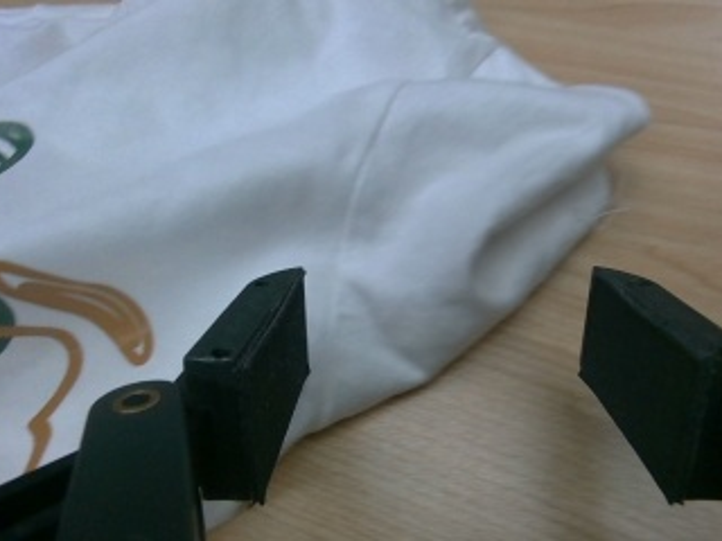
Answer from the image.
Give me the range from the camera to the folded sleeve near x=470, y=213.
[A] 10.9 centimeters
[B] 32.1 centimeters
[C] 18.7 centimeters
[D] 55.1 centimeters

[A]

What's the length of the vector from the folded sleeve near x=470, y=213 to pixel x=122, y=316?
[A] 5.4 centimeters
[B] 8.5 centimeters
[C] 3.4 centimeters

[B]

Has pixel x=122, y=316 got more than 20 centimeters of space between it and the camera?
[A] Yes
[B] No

[B]

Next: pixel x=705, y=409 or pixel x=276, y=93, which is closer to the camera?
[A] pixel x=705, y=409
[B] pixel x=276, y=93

[A]

